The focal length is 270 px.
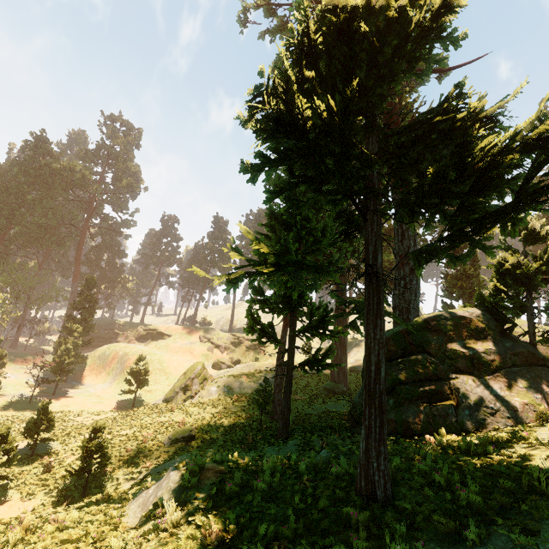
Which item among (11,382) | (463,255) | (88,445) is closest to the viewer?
(463,255)

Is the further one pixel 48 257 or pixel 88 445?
pixel 48 257

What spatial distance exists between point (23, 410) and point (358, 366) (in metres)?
39.8

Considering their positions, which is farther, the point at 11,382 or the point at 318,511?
the point at 11,382

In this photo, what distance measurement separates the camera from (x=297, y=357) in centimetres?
6091

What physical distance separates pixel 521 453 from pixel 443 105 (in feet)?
32.5

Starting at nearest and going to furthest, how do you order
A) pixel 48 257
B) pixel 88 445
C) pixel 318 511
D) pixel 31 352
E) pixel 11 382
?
1. pixel 318 511
2. pixel 88 445
3. pixel 11 382
4. pixel 31 352
5. pixel 48 257

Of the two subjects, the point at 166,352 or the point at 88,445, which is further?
the point at 166,352

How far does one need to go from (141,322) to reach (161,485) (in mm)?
68843

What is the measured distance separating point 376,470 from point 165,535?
4.88m

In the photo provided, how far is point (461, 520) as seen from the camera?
17.0 ft

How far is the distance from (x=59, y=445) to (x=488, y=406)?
2661cm

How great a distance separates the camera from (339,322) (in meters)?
31.0

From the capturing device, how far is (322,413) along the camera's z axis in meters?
23.6

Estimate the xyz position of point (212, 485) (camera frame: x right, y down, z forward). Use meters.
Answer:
(-1.67, 5.69, 7.38)

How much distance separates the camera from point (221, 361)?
53.9 meters

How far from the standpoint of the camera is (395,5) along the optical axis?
273 inches

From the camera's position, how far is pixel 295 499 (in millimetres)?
6211

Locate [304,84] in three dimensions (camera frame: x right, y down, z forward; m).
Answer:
(0.67, -4.31, 6.22)

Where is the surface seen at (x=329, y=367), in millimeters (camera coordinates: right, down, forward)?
(3956, 6654, 19625)

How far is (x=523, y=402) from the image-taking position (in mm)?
10328

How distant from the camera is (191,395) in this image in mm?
31188

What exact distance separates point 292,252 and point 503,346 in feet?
37.6
